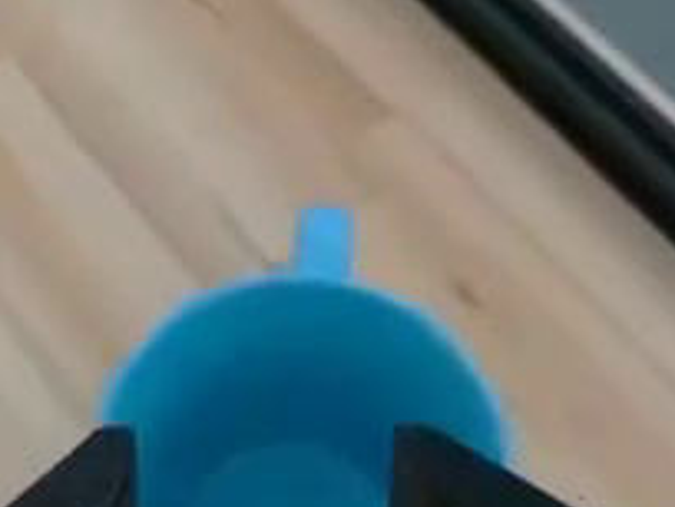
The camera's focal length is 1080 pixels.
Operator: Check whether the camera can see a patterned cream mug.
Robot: no
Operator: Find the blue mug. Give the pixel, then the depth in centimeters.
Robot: [279, 492], 31 centimetres
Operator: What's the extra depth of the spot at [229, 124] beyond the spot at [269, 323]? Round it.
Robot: 12 centimetres
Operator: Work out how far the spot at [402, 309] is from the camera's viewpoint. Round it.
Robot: 24 centimetres
